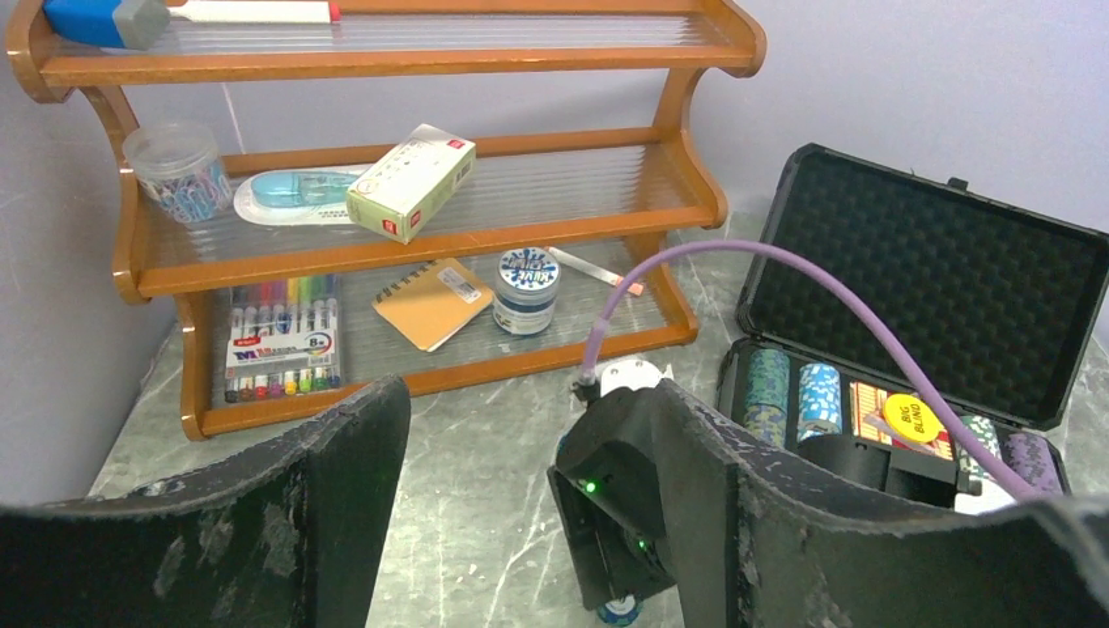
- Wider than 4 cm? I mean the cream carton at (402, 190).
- Yes
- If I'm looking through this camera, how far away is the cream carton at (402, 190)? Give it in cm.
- Approximately 44.1 cm
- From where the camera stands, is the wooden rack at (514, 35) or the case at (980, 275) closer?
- The wooden rack
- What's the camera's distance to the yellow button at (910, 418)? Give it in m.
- Approximately 0.519 m
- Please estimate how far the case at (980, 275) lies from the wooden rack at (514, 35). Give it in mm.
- Approximately 525 mm
